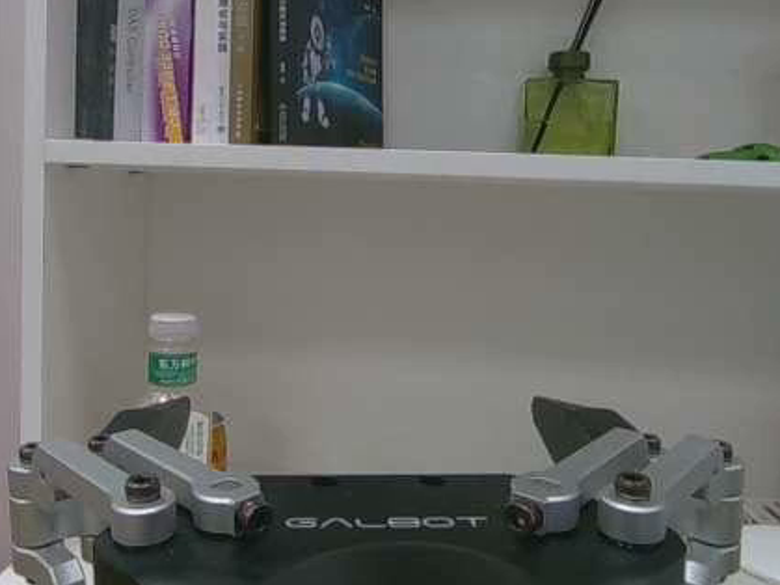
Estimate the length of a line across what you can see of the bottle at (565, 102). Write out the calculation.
Real size: about 9.0 cm
Opposite edges: (524, 102), (617, 102)
Size in the image = 617 - 524 = 93 px
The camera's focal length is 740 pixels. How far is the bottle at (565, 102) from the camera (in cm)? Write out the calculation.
Distance from the camera = focal length * real size / size in the image = 740 * 9.0 / 93 = 71.6 cm
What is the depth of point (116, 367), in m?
0.747
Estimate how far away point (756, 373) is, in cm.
75.6
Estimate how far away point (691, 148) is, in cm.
57.1
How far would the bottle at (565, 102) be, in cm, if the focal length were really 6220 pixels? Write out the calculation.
Distance from the camera = focal length * real size / size in the image = 6220 * 9.0 / 93 = 601.9 cm
